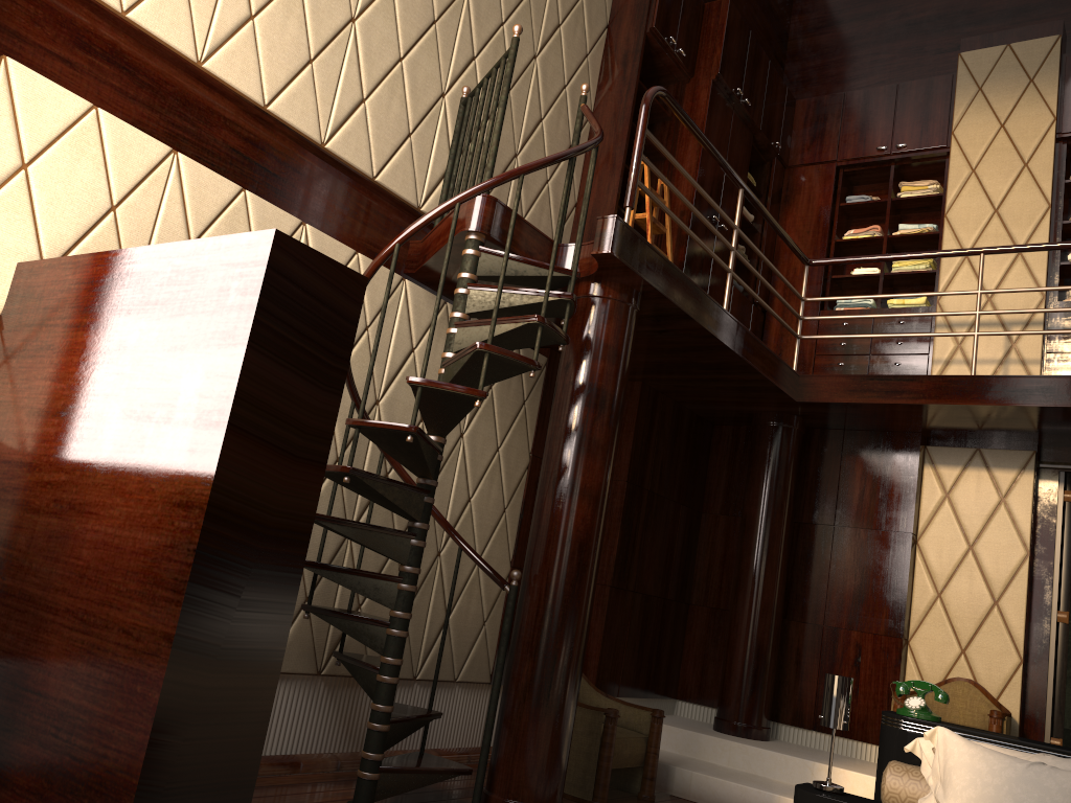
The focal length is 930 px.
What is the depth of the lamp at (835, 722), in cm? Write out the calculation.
Opposite edges: (837, 675), (827, 791)
Real size ≈ 41.2 cm
Size in the image = sqrt((837 - 827)^2 + (791 - 675)^2) = 116 px
Depth = focal length * real size / size in the image = 930 * 41.2 / 116 = 330.3 cm
